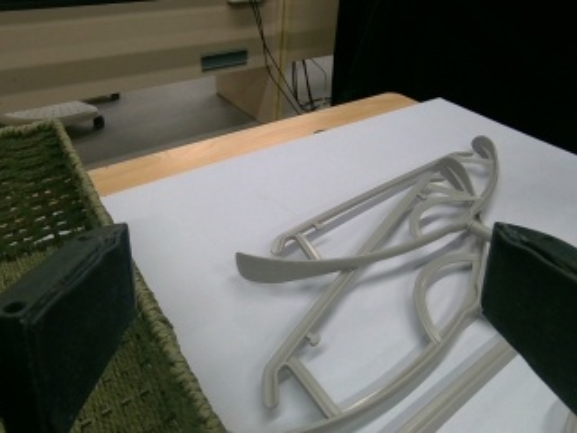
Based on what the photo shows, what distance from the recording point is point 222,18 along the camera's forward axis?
1458 mm

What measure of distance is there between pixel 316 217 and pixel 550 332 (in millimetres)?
339

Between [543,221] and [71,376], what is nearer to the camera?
[71,376]

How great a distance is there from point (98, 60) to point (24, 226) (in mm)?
1170

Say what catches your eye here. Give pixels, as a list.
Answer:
- hangers (388,244)

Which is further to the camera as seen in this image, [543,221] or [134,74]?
[134,74]

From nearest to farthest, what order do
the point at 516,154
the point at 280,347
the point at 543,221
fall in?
the point at 280,347 → the point at 543,221 → the point at 516,154

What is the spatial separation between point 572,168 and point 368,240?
1.140 feet

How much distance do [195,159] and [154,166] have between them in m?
0.06

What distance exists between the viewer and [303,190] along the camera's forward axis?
45.8 cm

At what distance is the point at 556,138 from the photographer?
1.05m

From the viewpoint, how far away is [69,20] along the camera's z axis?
45.97 inches

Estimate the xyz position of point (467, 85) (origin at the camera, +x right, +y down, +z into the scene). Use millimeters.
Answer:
(541, -395, 1208)

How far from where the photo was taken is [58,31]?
1.17m

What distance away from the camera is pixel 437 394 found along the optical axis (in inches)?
10.83

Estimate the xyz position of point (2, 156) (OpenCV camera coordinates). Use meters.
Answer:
(-0.221, -0.047, 0.289)

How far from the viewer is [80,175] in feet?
0.80

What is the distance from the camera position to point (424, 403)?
27.0 cm
